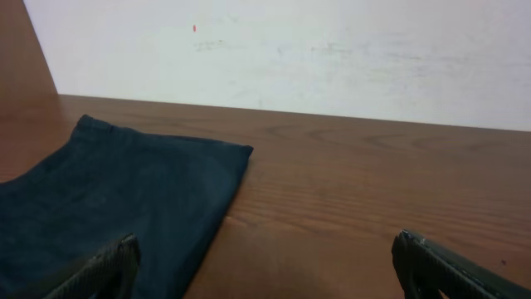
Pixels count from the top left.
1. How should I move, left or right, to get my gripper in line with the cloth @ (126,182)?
left
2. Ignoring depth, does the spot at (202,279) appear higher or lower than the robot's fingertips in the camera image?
lower
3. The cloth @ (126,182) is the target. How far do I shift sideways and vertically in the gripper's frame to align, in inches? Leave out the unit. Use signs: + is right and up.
[-6.8, -4.2]
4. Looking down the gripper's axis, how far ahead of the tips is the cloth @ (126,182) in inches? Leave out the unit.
8.1
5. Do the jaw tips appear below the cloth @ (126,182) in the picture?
yes
